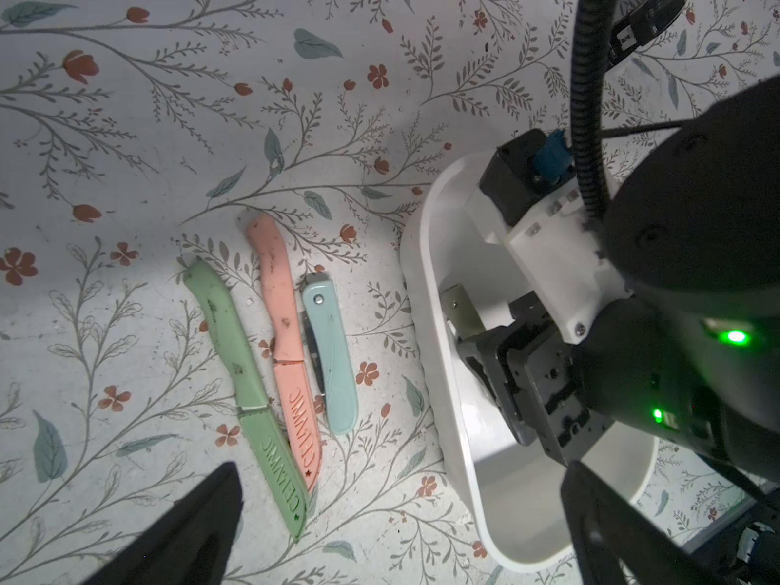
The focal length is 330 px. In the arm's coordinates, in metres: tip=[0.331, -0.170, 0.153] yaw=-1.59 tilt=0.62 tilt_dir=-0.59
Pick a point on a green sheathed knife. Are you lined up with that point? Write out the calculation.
Green sheathed knife: pixel (255, 375)
Going straight down, the gripper lands at: (329, 383)
Gap right in the picture ≈ -0.044 m
Gap up in the picture ≈ 0.008 m
Picture right, in the arm's axes = (cos(yaw), sin(yaw)) = (cos(-1.59), sin(-1.59)) = (-0.019, -1.000)
Picture up, in the arm's axes = (-sin(yaw), cos(yaw)) = (1.000, -0.019)
Move = gap right × picture right + gap up × picture up = -0.044 × (-0.019, -1.000) + 0.008 × (1.000, -0.019) = (0.009, 0.044) m
New position = tip + move = (0.331, -0.170) + (0.009, 0.044) = (0.340, -0.126) m
Distance to move = √(0.009² + 0.044²) = 0.045 m
Lined up (within 0.02 m)? 0.045 ≥ 0.02, so no
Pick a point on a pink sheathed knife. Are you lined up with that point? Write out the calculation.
Pink sheathed knife: pixel (286, 344)
Going straight down, the gripper lands at: (329, 383)
Gap right in the picture ≈ -0.027 m
Gap up in the picture ≈ 0.024 m
Picture right, in the arm's axes = (cos(yaw), sin(yaw)) = (cos(-1.59), sin(-1.59)) = (-0.019, -1.000)
Picture up, in the arm's axes = (-sin(yaw), cos(yaw)) = (1.000, -0.019)
Move = gap right × picture right + gap up × picture up = -0.027 × (-0.019, -1.000) + 0.024 × (1.000, -0.019) = (0.025, 0.027) m
New position = tip + move = (0.331, -0.170) + (0.025, 0.027) = (0.356, -0.143) m
Distance to move = √(0.025² + 0.027²) = 0.037 m
Lined up (within 0.02 m)? 0.037 ≥ 0.02, so no
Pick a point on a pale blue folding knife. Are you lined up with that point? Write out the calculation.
Pale blue folding knife: pixel (330, 353)
Going straight down, the gripper lands at: (329, 383)
Gap right in the picture ≈ 0.001 m
Gap up in the picture ≈ 0.018 m
Picture right, in the arm's axes = (cos(yaw), sin(yaw)) = (cos(-1.59), sin(-1.59)) = (-0.019, -1.000)
Picture up, in the arm's axes = (-sin(yaw), cos(yaw)) = (1.000, -0.019)
Move = gap right × picture right + gap up × picture up = 0.001 × (-0.019, -1.000) + 0.018 × (1.000, -0.019) = (0.018, -0.001) m
New position = tip + move = (0.331, -0.170) + (0.018, -0.001) = (0.349, -0.171) m
Distance to move = √(0.018² + (-0.001)²) = 0.018 m
Lined up (within 0.02 m)? 0.018 < 0.02, so yes
